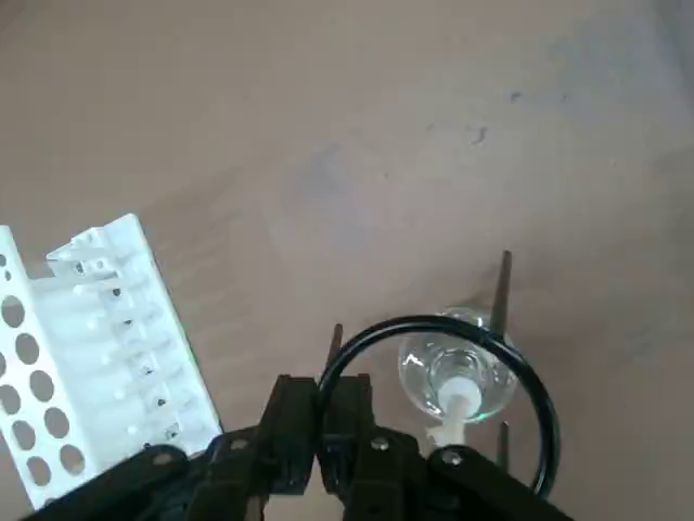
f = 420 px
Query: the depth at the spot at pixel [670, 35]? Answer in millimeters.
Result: Roughly 269 millimeters
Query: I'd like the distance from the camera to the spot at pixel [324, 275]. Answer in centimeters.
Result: Roughly 33.7 centimeters
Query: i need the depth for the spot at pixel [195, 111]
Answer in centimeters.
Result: Roughly 35.2 centimeters
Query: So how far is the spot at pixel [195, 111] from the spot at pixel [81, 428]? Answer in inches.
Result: Roughly 10.1 inches
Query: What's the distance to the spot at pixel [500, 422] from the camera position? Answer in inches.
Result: Roughly 12.4 inches
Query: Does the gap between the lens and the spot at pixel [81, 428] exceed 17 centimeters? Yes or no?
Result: Yes
